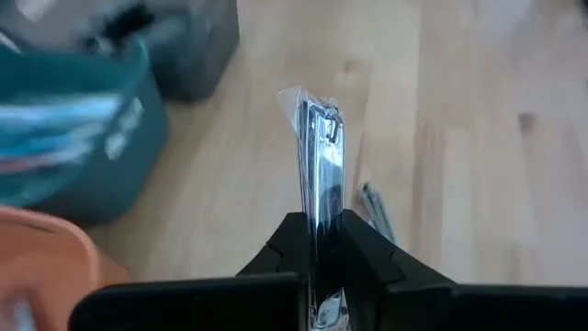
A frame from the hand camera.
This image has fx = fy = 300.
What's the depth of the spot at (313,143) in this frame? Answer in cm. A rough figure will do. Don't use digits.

Nine centimetres.

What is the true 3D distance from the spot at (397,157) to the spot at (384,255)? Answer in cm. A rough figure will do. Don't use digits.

Twenty centimetres.

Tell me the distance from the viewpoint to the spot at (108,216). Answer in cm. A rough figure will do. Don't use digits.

Twenty-three centimetres.

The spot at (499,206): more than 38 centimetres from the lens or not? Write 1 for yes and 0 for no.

0

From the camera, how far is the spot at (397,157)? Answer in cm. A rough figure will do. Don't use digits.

Twenty-six centimetres.

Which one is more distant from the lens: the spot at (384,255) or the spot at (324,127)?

The spot at (324,127).

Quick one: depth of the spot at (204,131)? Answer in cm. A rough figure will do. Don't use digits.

Twenty-eight centimetres.

